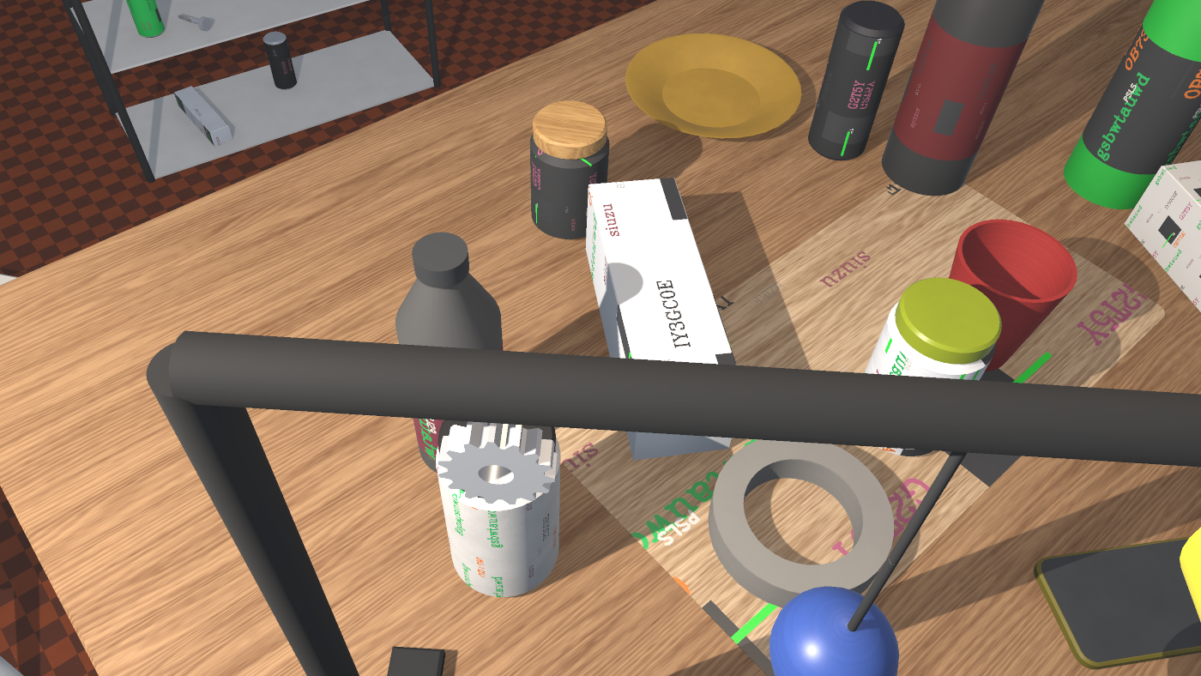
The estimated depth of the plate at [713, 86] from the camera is 919 mm.
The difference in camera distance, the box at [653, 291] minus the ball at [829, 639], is 347 mm.
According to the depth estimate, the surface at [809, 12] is 1020 mm from the camera.
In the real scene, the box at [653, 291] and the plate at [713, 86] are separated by 353 mm, point to point.
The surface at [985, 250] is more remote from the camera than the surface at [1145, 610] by 115 mm.
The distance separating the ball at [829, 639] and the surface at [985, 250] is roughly 476 mm.
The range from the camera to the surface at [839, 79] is 798 mm.
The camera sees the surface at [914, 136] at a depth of 800 mm.
